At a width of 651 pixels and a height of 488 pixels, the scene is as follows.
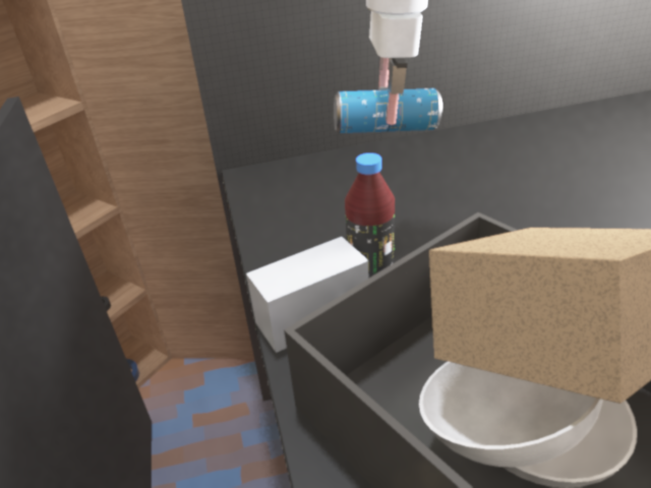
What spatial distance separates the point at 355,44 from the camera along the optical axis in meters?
1.004

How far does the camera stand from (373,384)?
2.012 feet

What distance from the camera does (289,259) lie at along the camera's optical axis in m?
0.675

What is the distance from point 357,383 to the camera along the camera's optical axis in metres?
0.615

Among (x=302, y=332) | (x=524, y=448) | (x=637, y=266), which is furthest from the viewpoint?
(x=302, y=332)

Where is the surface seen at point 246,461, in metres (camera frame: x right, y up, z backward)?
(-0.203, -0.556, -1.355)

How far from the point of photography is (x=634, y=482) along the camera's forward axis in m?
0.510

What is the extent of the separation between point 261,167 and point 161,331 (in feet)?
2.466

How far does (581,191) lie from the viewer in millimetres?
921

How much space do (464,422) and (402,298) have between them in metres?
0.165

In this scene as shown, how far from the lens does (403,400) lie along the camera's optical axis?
0.594 metres

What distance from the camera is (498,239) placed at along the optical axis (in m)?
0.505

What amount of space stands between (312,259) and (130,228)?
846mm

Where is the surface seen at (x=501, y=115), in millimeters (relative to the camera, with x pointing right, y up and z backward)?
(377, 277, -1176)

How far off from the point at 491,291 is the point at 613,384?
102 mm

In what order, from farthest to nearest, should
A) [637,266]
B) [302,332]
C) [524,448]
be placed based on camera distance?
[302,332]
[524,448]
[637,266]

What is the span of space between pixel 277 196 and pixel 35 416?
523 mm

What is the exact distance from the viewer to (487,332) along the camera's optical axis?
17.21 inches

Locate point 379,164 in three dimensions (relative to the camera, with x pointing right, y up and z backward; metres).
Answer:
(0.065, 0.097, -0.651)

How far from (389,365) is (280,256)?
0.269 metres

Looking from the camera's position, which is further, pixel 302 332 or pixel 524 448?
pixel 302 332
